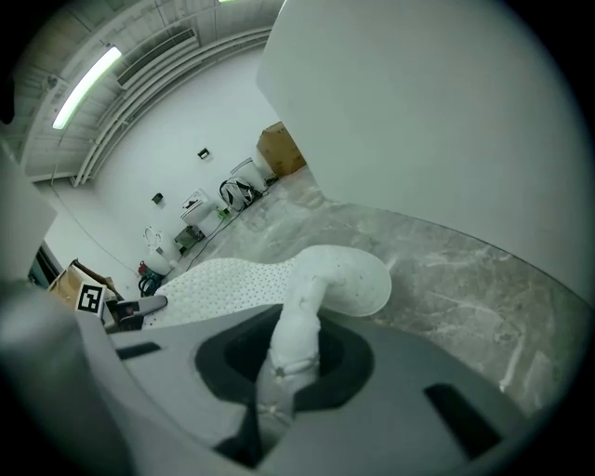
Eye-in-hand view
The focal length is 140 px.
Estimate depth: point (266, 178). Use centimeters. around 230 centimeters
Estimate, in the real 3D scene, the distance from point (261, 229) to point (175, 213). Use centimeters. around 234 centimeters
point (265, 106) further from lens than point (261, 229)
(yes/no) yes
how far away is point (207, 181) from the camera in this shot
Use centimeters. around 212 centimeters
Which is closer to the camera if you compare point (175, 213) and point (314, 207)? point (314, 207)
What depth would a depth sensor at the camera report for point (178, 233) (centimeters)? around 222 centimeters
